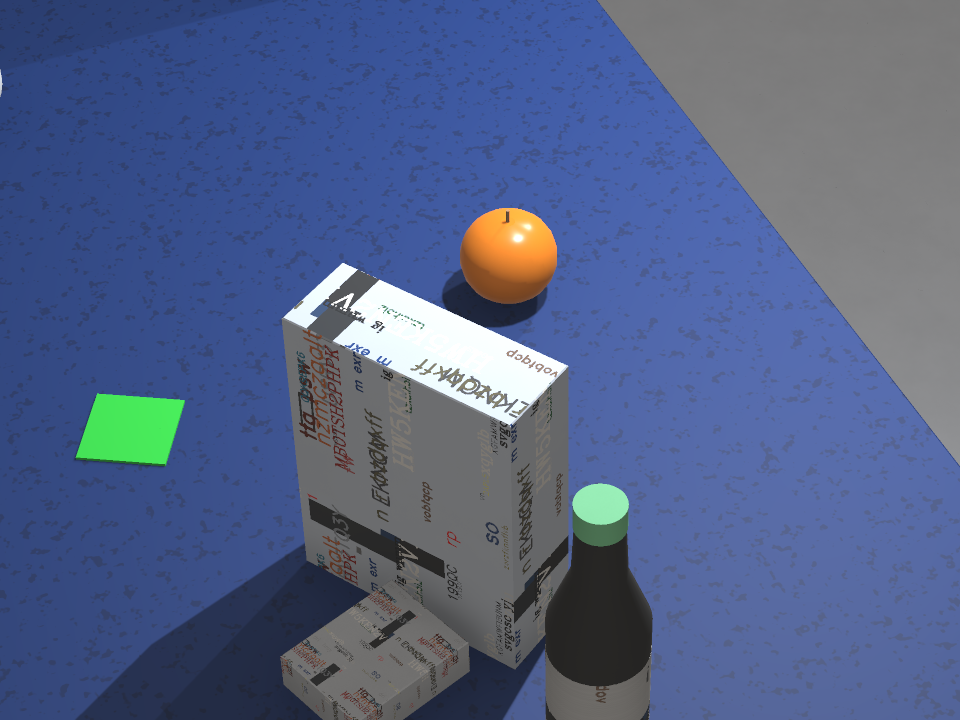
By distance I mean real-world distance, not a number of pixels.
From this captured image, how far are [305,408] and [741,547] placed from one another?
307 mm

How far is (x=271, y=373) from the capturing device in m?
1.763

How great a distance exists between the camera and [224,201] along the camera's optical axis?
1.899 metres

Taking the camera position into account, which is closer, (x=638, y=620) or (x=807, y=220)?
(x=638, y=620)

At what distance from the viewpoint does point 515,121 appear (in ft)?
6.434

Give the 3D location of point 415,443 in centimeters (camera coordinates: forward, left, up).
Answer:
(148.4, 3.8, -4.9)

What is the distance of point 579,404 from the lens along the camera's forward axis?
173.4cm

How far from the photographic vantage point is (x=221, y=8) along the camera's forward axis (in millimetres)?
2077

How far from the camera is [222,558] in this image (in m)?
1.639

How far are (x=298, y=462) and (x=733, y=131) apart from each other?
5.504 feet

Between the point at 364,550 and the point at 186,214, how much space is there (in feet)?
1.331

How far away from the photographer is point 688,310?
1800 mm

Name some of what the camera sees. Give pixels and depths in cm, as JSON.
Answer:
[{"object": "box", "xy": [430, 458], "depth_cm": 148.4}]

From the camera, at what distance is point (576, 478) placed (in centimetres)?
168.4

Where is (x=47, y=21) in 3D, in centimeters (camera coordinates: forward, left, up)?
(207.0, 35.3, 27.6)

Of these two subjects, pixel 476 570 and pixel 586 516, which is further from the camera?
pixel 476 570

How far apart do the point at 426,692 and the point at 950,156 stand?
68.60 inches

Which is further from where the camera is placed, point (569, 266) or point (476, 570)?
point (569, 266)
